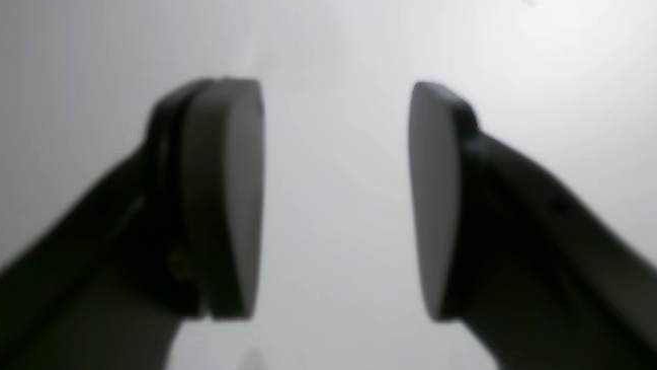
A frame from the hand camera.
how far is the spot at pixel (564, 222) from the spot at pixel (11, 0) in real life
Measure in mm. around 190 millimetres
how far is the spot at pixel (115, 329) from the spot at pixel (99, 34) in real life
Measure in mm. around 146 millimetres
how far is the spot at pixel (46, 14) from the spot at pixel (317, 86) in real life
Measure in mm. around 97 millimetres
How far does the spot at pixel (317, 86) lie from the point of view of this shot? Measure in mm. around 210 millimetres
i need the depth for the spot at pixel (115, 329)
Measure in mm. around 76 millimetres
